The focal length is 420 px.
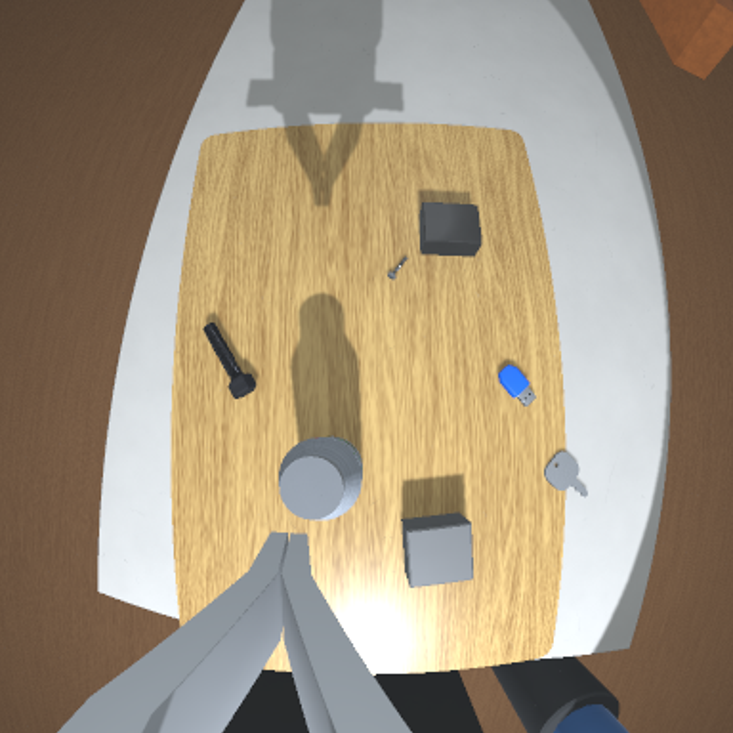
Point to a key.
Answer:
(564,474)

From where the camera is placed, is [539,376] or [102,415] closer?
[539,376]

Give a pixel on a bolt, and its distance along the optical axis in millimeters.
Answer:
[230,363], 313 millimeters

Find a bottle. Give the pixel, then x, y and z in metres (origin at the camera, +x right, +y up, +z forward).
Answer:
(321,478), at (-0.020, -0.051, 0.189)

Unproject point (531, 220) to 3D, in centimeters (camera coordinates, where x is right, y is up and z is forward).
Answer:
(15.2, 13.3, 35.1)

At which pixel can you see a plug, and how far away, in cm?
(516, 384), 31.8 cm

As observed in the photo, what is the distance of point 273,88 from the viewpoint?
0.376 m

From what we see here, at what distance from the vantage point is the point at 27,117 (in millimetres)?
1462

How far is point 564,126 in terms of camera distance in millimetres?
372

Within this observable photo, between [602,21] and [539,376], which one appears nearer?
[539,376]

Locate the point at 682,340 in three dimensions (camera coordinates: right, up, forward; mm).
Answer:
(1192, 100, 1281)

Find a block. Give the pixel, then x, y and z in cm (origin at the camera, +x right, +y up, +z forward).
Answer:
[438,550], at (5.0, -12.5, 26.6)

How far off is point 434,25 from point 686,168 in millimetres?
1799

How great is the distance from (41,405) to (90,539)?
52.6 centimetres

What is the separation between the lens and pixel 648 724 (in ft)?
3.374

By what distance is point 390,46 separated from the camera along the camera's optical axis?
388mm

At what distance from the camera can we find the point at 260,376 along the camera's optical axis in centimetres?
32.6

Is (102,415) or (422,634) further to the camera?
(102,415)

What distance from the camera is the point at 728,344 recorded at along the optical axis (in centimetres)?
128.3

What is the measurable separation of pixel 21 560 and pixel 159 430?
1.577m

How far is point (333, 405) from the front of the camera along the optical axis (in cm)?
32.3

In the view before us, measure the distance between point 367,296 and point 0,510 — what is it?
1773 mm
